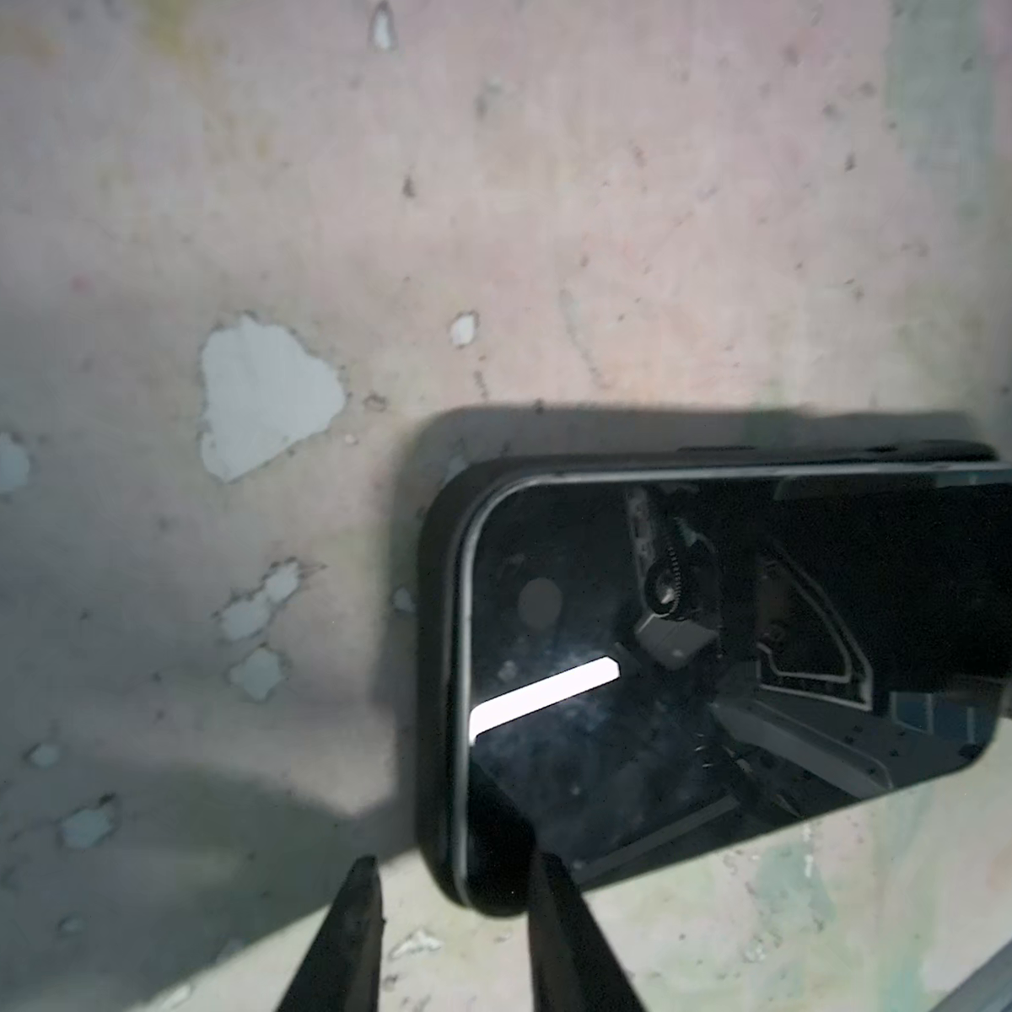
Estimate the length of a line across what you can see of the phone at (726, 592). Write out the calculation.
Real size ≈ 7.3 cm
Edges: (721, 451), (735, 842)
Size in the image = √((735 − 721)² + (842 − 451)²) = 391 px
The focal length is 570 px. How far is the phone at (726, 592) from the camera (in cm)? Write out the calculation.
Distance from the camera = focal length × real size / size in the image = 570 × 7.3 / 391 = 10.6 cm
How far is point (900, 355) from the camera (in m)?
0.126
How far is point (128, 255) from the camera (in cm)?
6.8
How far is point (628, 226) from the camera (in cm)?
9.3
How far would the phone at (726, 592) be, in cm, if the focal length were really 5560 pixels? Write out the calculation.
Distance from the camera = focal length × real size / size in the image = 5560 × 7.3 / 391 = 103.8 cm
